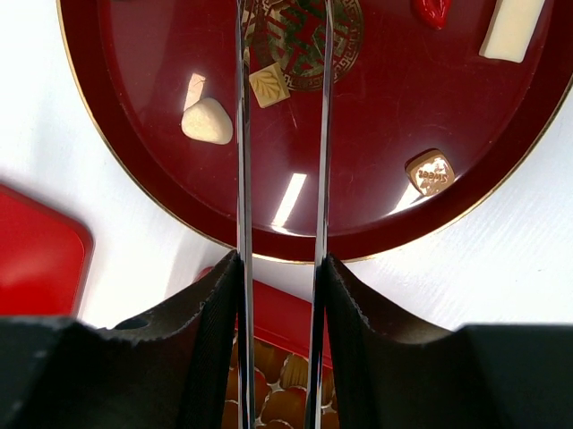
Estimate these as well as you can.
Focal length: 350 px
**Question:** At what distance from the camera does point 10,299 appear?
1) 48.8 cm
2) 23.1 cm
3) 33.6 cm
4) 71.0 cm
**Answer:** 3) 33.6 cm

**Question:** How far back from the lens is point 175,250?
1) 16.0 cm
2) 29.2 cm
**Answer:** 2) 29.2 cm

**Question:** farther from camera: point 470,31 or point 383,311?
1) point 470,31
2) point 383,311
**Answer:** 1) point 470,31

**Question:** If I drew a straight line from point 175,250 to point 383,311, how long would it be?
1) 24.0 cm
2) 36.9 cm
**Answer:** 1) 24.0 cm

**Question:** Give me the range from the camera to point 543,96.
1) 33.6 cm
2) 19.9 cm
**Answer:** 2) 19.9 cm

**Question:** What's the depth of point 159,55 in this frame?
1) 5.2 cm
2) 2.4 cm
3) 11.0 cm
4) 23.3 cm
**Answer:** 4) 23.3 cm

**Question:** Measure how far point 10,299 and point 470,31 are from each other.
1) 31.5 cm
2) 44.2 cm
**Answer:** 2) 44.2 cm

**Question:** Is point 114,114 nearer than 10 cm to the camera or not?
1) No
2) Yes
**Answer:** 1) No

